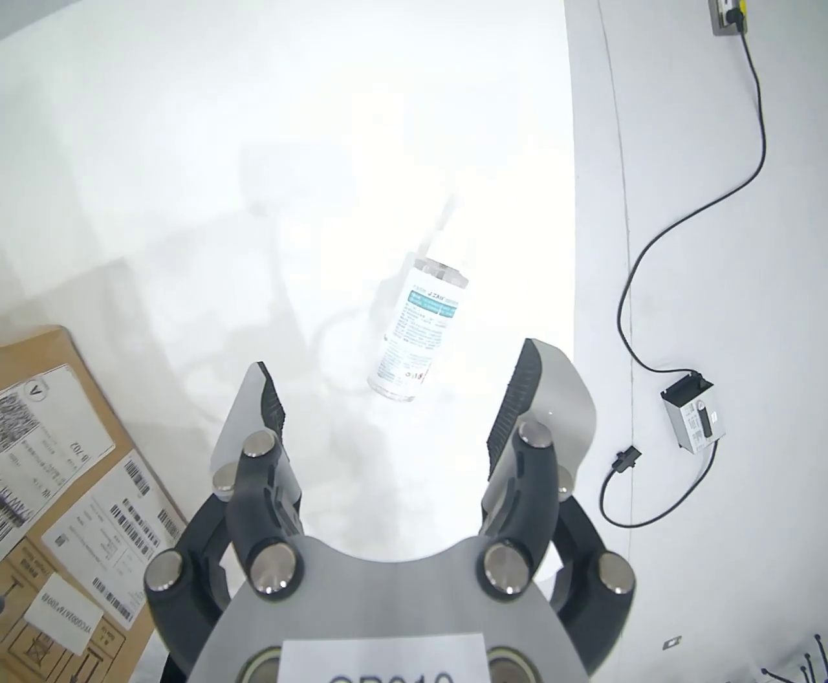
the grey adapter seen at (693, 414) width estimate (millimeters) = 150
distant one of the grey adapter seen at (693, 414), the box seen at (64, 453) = grey adapter
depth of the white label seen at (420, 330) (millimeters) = 203
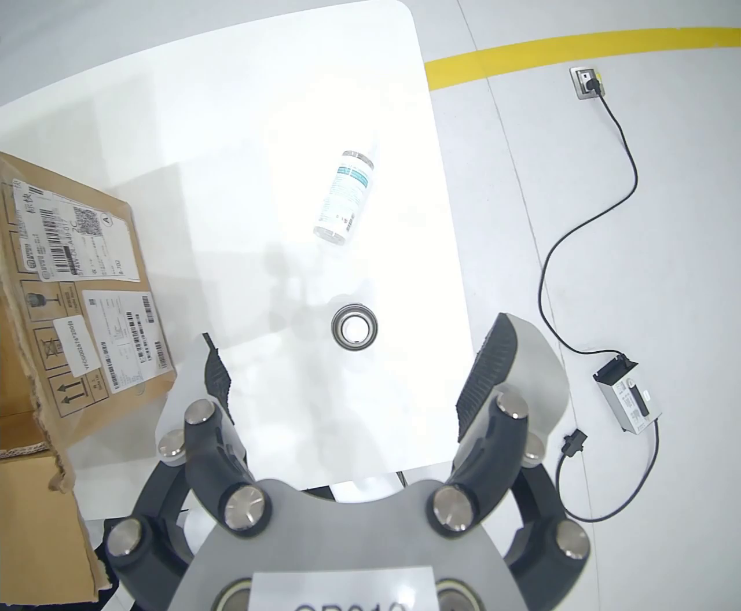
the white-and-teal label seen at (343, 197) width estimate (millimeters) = 40
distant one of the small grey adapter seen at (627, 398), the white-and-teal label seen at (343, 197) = small grey adapter
